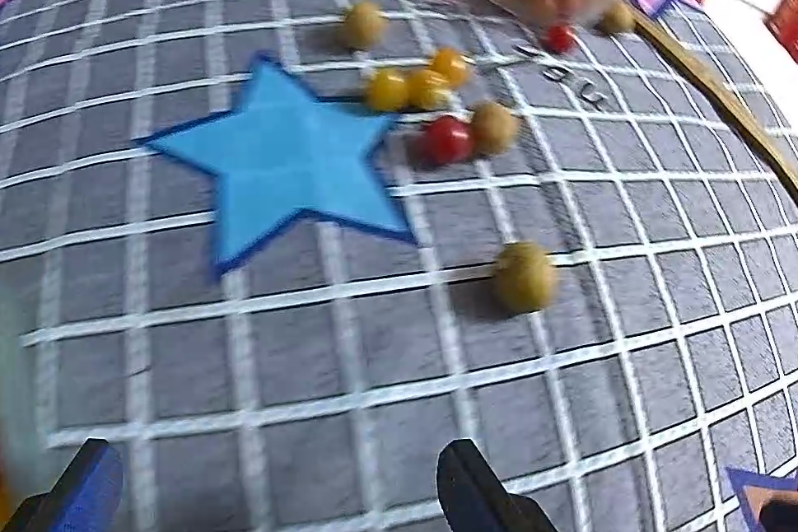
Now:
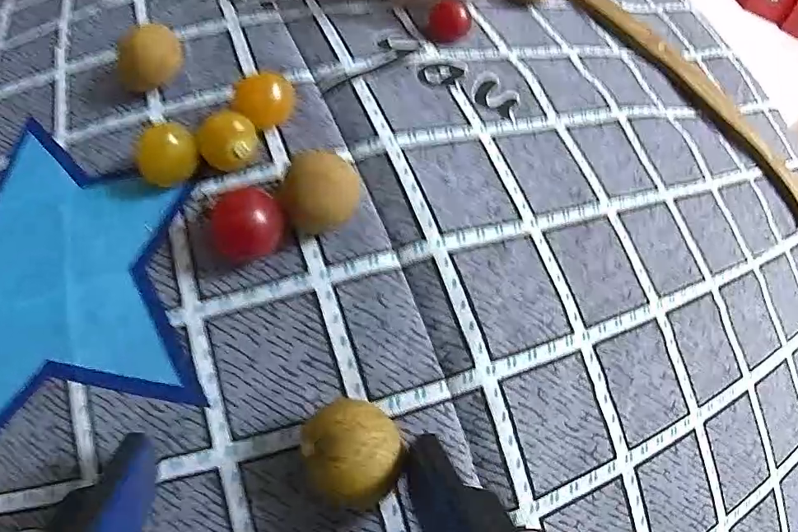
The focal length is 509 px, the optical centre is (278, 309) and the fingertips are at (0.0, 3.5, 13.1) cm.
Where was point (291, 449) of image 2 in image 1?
[480, 278]
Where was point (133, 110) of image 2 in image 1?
[344, 59]
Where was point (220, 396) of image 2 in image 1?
[433, 241]
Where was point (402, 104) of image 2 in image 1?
[531, 88]
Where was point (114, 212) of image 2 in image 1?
[343, 121]
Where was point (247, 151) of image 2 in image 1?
[442, 98]
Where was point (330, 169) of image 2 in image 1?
[503, 114]
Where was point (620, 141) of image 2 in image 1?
[673, 136]
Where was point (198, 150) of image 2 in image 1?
[408, 91]
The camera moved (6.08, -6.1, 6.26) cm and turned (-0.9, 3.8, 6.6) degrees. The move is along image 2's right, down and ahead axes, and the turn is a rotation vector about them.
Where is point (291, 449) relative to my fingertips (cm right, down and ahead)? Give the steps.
In image 1: (480, 278)
Lens distortion: small
With the camera's turn undone = (480, 278) rotated by (0.9, -3.8, -6.6) degrees = (437, 250)
Disparity in y = 250 - 449 = -199 px
Pixels from centre = 250 - 309 = -59 px
Depth = (focal length × move down - pixels from centre × move ahead) / disparity = (509 × (-6.1) - (-59) × 6.26) / (-199) = (-3104.9 - (-369.34)) / (-199) = -2735.56 / (-199) = 13.7 cm
Right of the camera = (x - centre x) × depth / focal length = (291 - 278) × 13.7 / 509 = 0.3 cm
Down from the camera = (y - centre y) × depth / focal length = (449 - 309) × 13.7 / 509 = 3.8 cm
Offset = (right, down, depth) - fingertips = (0.3, 3.8, 13.7) - (0.0, 3.5, 13.1) = (0.3, 0.3, 0.6) cm
Would the fingertips close on that exact spot? maybe
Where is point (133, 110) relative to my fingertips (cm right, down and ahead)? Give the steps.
In image 1: (344, 59)
Lens distortion: too large to triangulate
Depth by eye ≈ 18.0 cm
Right of the camera ≈ -5.6 cm
Down from the camera ≈ -7.7 cm
Offset = (right, down, depth) - fingertips = (-5.6, -7.7, 18.0) - (0.0, 3.5, 13.1) = (-5.6, -11.2, 4.9) cm
Would the fingertips close on that exact spot? no
